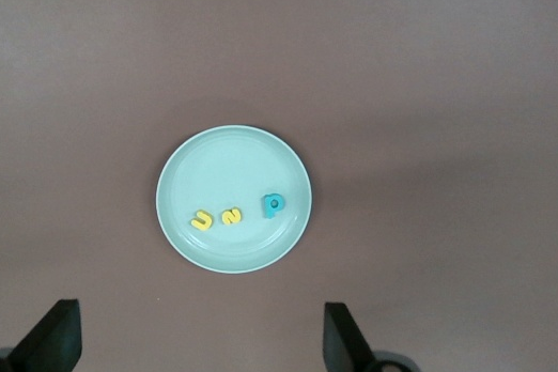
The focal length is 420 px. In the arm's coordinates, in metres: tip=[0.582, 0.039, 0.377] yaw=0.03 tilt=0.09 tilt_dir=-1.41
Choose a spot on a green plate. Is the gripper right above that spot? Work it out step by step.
Green plate: pixel (200, 160)
Going straight down, the gripper lands at: (218, 148)
Gap right in the image: about -0.023 m
Gap up in the image: about -0.016 m
Image right, in the arm's axes = (cos(yaw), sin(yaw)) = (cos(0.03), sin(0.03)) = (1.000, 0.030)
Image up, in the arm's axes = (-sin(yaw), cos(yaw)) = (-0.030, 1.000)
Move = gap right * image right + gap up * image up = -0.023 * (1.000, 0.030) + (-0.016) * (-0.030, 1.000) = (-0.023, -0.017) m
Target = tip + move = (0.582, 0.039) + (-0.023, -0.017) = (0.559, 0.022) m
Distance to move = sqrt((-0.023)^2 + (-0.017)^2) = 0.029 m
Lined up (within 0.02 m)? 0.029 >= 0.02, so no
